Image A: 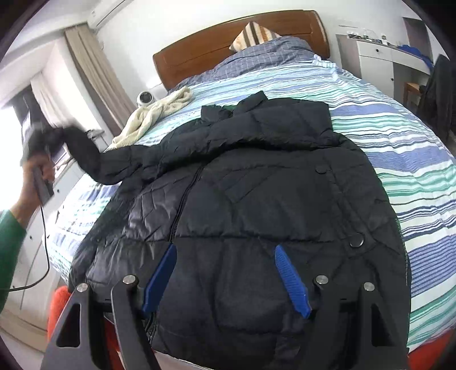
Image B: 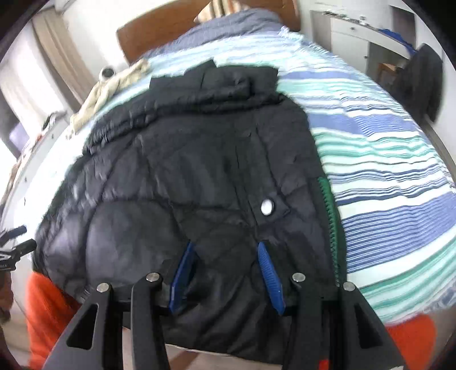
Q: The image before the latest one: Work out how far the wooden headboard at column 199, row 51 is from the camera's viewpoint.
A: About 130.0 centimeters.
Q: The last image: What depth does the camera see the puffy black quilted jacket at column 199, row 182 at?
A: Estimated at 16.2 centimeters.
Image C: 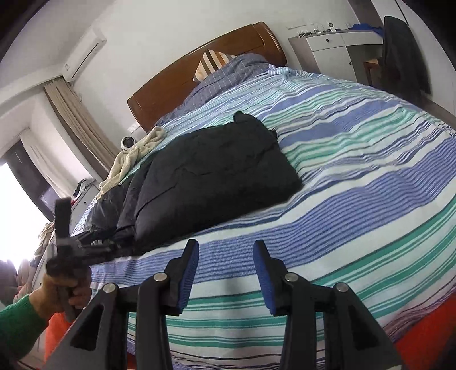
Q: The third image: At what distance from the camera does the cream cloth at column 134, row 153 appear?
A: Roughly 87.2 centimeters.
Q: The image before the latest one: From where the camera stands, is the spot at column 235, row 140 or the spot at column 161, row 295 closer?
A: Pretty sure it's the spot at column 161, row 295.
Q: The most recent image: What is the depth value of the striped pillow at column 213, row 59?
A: Roughly 127.0 centimeters from the viewpoint.
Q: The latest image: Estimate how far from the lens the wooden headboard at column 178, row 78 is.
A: It's about 146.4 centimeters away.
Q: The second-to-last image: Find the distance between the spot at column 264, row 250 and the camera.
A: Around 9.7 centimeters.
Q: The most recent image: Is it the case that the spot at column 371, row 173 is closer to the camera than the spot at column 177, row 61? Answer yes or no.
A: Yes.
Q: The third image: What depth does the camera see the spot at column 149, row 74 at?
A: Around 150.8 centimeters.
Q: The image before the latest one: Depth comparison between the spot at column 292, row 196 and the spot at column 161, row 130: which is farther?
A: The spot at column 161, row 130, by depth.
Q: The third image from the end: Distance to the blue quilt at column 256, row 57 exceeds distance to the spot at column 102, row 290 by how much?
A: Close to 99.6 centimeters.
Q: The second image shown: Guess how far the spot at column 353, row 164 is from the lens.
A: That's 17.8 centimeters.
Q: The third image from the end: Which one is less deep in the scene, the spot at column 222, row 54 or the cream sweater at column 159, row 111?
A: That would be the cream sweater at column 159, row 111.
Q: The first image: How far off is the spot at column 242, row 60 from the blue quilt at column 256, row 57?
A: It's about 11.9 centimeters.
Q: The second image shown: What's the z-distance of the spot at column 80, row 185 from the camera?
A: Approximately 24.4 centimeters.
